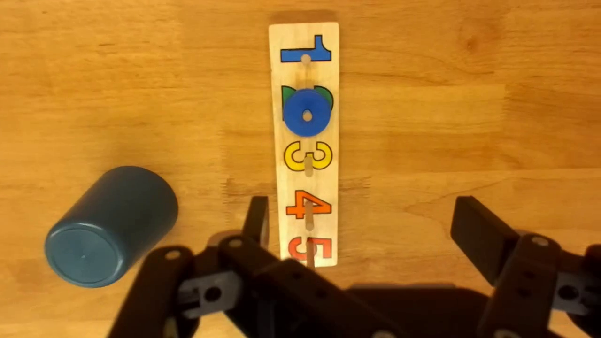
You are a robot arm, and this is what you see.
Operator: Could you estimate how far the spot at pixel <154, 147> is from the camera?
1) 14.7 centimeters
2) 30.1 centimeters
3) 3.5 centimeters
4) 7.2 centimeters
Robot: 2
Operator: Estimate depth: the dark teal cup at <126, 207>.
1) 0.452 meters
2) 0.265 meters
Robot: 2
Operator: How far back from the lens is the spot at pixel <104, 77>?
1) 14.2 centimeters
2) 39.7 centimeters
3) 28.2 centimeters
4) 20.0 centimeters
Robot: 3
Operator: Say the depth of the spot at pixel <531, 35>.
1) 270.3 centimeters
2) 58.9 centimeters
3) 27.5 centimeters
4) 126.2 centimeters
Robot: 3
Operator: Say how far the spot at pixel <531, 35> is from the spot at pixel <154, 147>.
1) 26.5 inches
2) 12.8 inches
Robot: 2
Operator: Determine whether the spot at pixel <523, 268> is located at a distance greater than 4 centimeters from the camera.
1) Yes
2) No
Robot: 1
